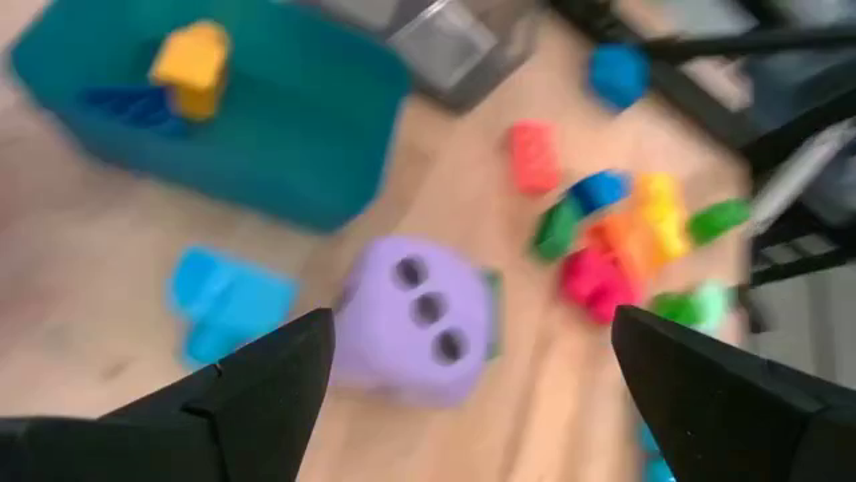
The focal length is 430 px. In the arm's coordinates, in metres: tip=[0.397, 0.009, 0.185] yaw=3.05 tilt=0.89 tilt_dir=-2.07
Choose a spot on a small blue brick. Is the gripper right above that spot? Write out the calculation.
Small blue brick: pixel (225, 297)
Where the gripper would land: (315, 396)
Offset right in the picture: about -0.060 m
Offset up in the picture: about 0.045 m
Picture right, in the arm's axes = (cos(yaw), sin(yaw)) = (cos(3.05), sin(3.05)) = (-0.996, 0.091)
Picture up, in the arm's axes = (-sin(yaw), cos(yaw)) = (-0.091, -0.996)
Move = offset right * picture right + offset up * picture up = -0.060 * (-0.996, 0.091) + 0.045 * (-0.091, -0.996) = (0.056, -0.050) m
Target = tip + move = (0.397, 0.009) + (0.056, -0.050) = (0.453, -0.041) m
Distance to move = sqrt(0.056^2 + (-0.050)^2) = 0.075 m
Lined up (within 0.02 m)? 0.075 >= 0.02, so no
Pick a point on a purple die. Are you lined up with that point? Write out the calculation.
Purple die: pixel (417, 319)
Where the gripper would land: (315, 396)
Offset right in the picture: about 0.032 m
Offset up in the picture: about 0.032 m
Picture right, in the arm's axes = (cos(yaw), sin(yaw)) = (cos(3.05), sin(3.05)) = (-0.996, 0.091)
Picture up, in the arm's axes = (-sin(yaw), cos(yaw)) = (-0.091, -0.996)
Move = offset right * picture right + offset up * picture up = 0.032 * (-0.996, 0.091) + 0.032 * (-0.091, -0.996) = (-0.035, -0.029) m
Target = tip + move = (0.397, 0.009) + (-0.035, -0.029) = (0.362, -0.020) m
Distance to move = sqrt((-0.035)^2 + (-0.029)^2) = 0.045 m
Lined up (within 0.02 m)? 0.045 >= 0.02, so no
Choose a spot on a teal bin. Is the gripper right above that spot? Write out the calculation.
Teal bin: pixel (268, 147)
Where the gripper would land: (315, 396)
Offset right in the picture: about -0.053 m
Offset up in the picture: about 0.164 m
Picture right, in the arm's axes = (cos(yaw), sin(yaw)) = (cos(3.05), sin(3.05)) = (-0.996, 0.091)
Picture up, in the arm's axes = (-sin(yaw), cos(yaw)) = (-0.091, -0.996)
Move = offset right * picture right + offset up * picture up = -0.053 * (-0.996, 0.091) + 0.164 * (-0.091, -0.996) = (0.038, -0.168) m
Target = tip + move = (0.397, 0.009) + (0.038, -0.168) = (0.435, -0.159) m
Distance to move = sqrt(0.038^2 + (-0.168)^2) = 0.172 m
Lined up (within 0.02 m)? 0.172 >= 0.02, so no
